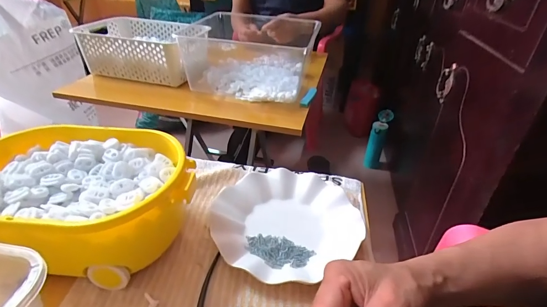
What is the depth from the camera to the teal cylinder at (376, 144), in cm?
134.6
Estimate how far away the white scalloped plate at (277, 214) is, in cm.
39.9
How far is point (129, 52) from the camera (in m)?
0.78
